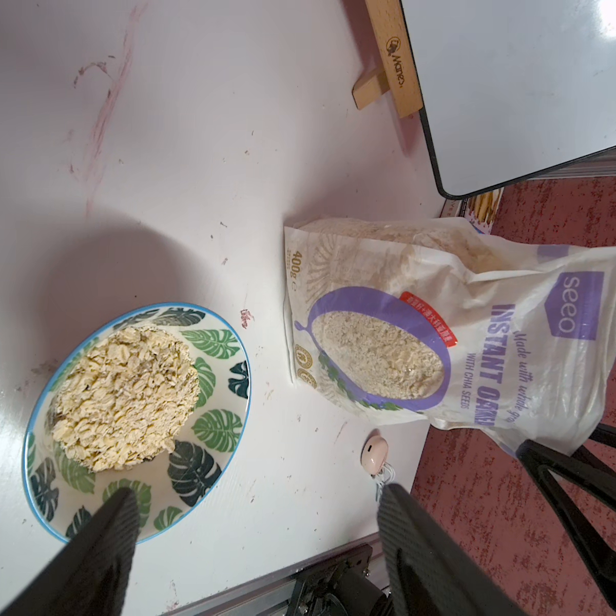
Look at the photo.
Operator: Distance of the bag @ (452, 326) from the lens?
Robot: I'd estimate 20.8 centimetres.
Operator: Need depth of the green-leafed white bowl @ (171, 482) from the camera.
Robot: Around 21.0 centimetres.
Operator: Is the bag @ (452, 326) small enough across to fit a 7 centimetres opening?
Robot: no
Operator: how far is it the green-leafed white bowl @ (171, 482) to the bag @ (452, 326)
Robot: About 19.1 centimetres, straight-line.
